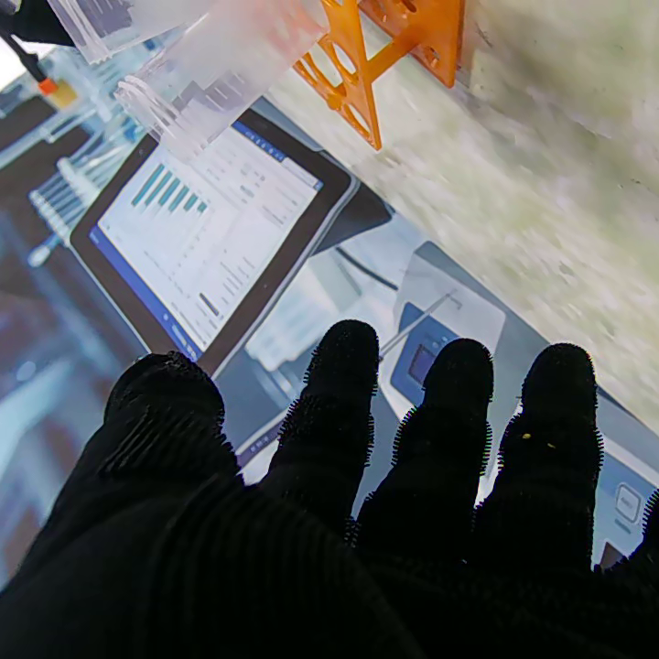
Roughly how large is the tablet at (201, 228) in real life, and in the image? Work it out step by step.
Actual size ≈ 38.1 cm
Opposite edges: (130, 325), (276, 127)
Size in pixels = √((276 − 130)² + (325 − 127)²) = 246 px
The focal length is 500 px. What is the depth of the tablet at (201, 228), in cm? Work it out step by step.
Distance from the camera = focal length × actual size ÷ size in pixels = 500 × 38.1 ÷ 246 = 77.4 cm
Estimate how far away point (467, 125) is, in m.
0.274
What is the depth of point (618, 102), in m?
0.174
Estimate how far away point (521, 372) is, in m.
0.589
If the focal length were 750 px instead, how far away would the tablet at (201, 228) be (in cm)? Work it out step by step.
Distance from the camera = focal length × actual size ÷ size in pixels = 750 × 38.1 ÷ 246 = 116.2 cm
